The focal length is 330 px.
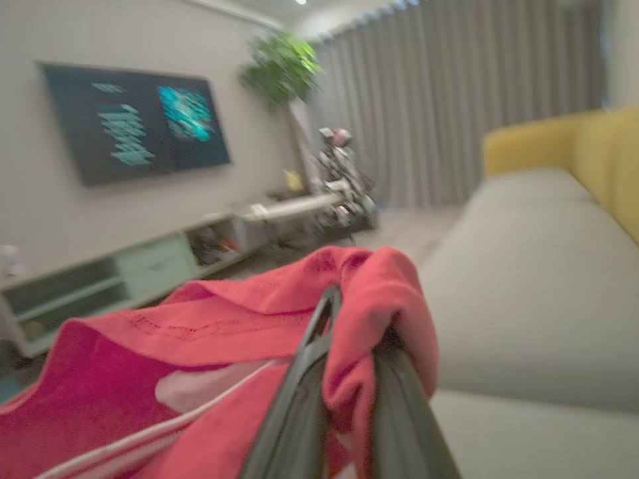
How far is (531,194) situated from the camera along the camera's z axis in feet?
4.97

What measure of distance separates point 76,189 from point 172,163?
59.8cm

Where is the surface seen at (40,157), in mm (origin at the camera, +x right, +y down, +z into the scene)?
(-1546, -458, 1909)

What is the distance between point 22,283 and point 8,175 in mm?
595

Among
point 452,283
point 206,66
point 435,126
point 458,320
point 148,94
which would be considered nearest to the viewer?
point 458,320

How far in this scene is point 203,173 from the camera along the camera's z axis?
106.96 inches

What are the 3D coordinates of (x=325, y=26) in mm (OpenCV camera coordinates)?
(64, -2195, 3367)

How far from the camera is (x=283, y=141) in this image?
135.28 inches

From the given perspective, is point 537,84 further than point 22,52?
Yes

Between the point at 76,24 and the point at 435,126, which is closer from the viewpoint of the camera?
the point at 76,24

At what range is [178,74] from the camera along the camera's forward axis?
2.48 meters

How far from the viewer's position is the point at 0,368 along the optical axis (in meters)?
1.53

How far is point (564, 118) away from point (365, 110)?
73.18 inches

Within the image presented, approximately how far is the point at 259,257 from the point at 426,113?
2152 mm

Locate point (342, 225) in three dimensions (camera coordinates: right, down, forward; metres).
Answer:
(0.212, -0.118, 2.919)

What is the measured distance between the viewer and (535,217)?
1144mm

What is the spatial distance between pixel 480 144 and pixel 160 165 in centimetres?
274.2

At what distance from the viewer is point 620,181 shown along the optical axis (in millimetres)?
1050

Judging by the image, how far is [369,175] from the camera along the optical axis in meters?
3.74

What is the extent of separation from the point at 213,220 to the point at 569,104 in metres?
3.02

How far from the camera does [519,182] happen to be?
1.96 m

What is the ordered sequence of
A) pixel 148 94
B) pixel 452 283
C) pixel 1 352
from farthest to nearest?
pixel 148 94
pixel 1 352
pixel 452 283

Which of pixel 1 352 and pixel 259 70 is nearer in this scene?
pixel 1 352
